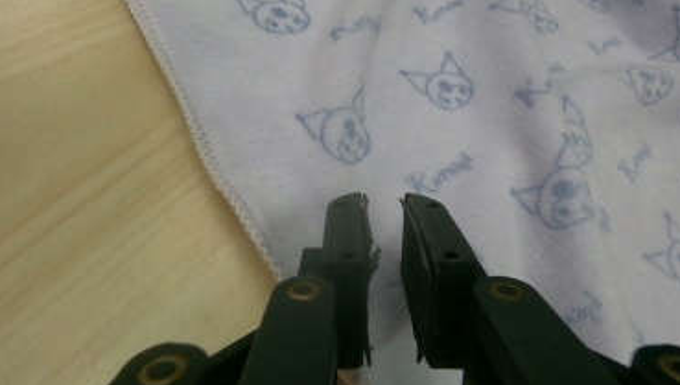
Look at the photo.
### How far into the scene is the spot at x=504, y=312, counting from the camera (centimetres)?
6.4 cm.

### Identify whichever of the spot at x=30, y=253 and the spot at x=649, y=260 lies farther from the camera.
The spot at x=649, y=260.

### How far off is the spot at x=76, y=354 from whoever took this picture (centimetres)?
8.8 cm.

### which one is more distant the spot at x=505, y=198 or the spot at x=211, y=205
The spot at x=505, y=198.

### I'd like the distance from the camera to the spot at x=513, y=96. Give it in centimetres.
16.9 cm.

